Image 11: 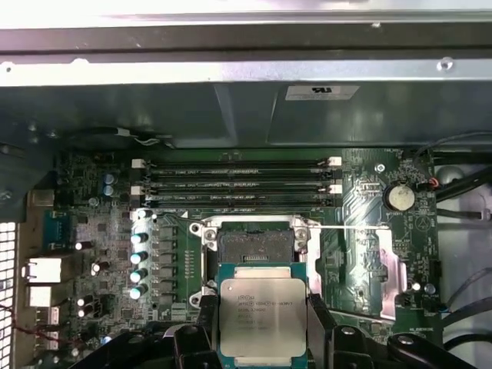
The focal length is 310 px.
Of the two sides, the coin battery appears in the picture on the right.
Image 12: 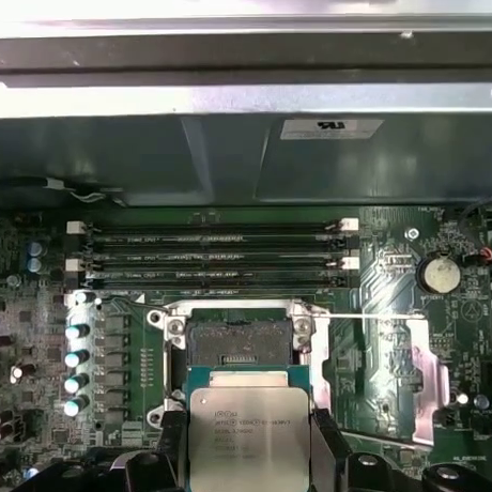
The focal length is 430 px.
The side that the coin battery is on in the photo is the right.
